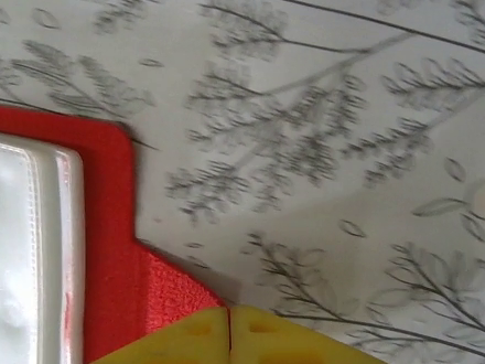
[request] Does the red card holder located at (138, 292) lie closer than 1 cm to the tips of the claw? Answer yes or no.
[reply] no
